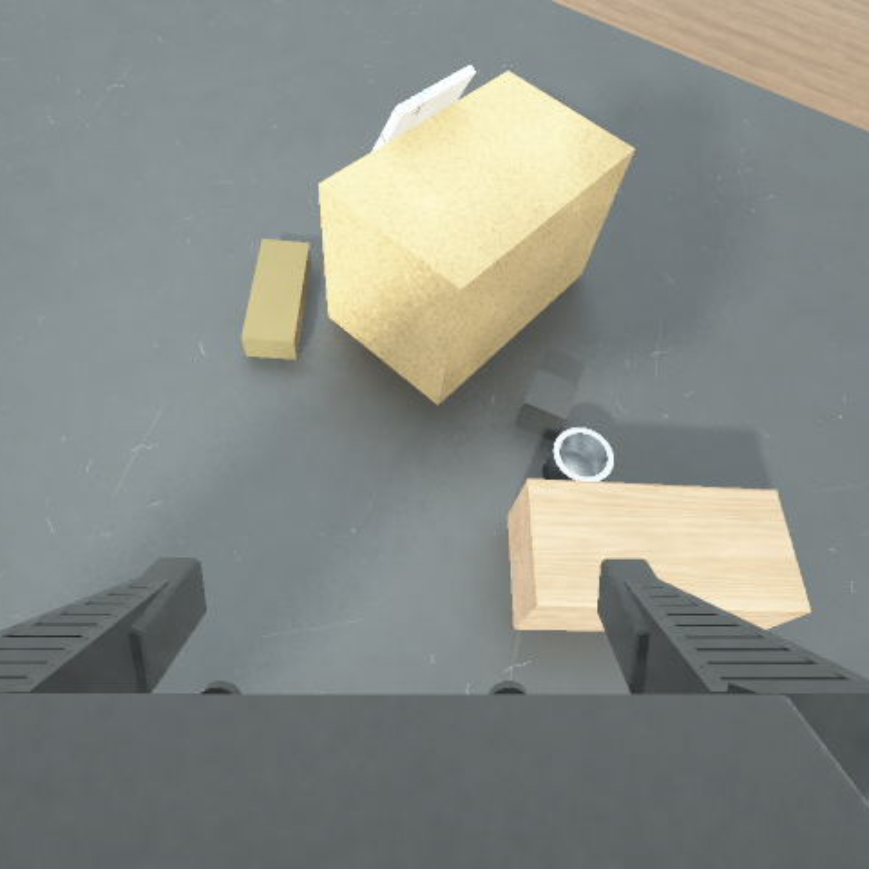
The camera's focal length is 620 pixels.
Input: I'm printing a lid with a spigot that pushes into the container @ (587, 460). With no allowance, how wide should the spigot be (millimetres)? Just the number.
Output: 24
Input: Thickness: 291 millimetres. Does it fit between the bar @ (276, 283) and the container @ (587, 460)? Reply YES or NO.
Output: NO
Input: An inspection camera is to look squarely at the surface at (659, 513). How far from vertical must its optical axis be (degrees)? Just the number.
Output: 0
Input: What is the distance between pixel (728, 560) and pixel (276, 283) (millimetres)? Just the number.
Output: 267
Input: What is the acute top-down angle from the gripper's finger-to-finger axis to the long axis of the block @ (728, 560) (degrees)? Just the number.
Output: 0
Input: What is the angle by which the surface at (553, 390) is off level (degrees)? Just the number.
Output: 0
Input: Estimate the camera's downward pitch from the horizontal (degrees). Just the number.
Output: 60
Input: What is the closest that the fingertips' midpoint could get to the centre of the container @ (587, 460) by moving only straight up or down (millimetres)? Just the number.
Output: 140
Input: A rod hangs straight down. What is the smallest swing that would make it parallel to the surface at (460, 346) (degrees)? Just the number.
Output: 0
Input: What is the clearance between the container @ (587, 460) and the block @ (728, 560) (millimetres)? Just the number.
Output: 10
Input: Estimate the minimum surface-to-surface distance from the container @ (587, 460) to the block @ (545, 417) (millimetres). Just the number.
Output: 5
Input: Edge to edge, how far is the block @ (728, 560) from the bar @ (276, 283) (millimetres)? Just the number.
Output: 143
